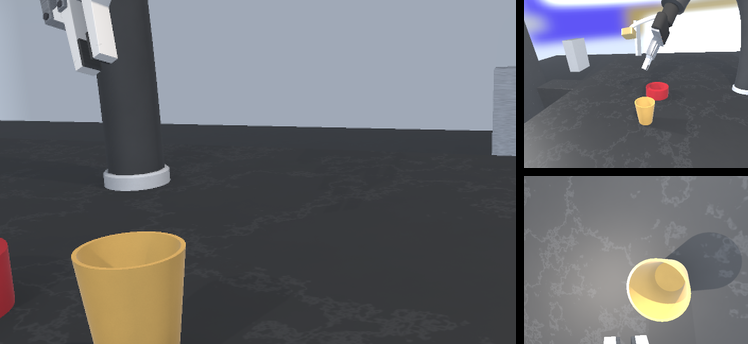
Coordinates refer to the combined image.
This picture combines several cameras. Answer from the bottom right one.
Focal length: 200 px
How far does the camera sit from the cup at pixel 659,289? No need to be exact.
296 mm.
distance from camera to the surface at 717,324? No need to be exact.
286 mm.
Tell me whether the surface at 706,252 is closer to the camera than the surface at 536,287.
Yes.
